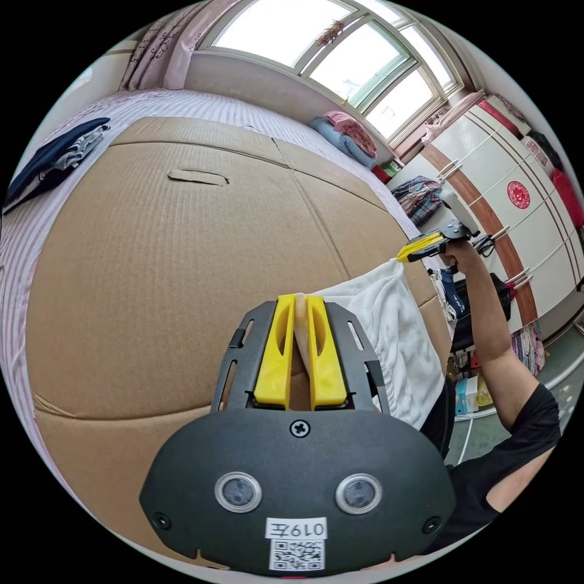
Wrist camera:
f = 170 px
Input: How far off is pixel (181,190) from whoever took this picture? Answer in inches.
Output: 10.0 inches.
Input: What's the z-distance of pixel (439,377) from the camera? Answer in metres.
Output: 0.366 metres.
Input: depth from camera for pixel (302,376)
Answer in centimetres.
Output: 23.2 centimetres.
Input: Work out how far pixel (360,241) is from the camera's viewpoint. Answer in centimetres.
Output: 52.0 centimetres.
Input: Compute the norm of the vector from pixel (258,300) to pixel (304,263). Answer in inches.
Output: 5.3 inches.
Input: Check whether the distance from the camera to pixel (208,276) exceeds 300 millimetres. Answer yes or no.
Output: No.
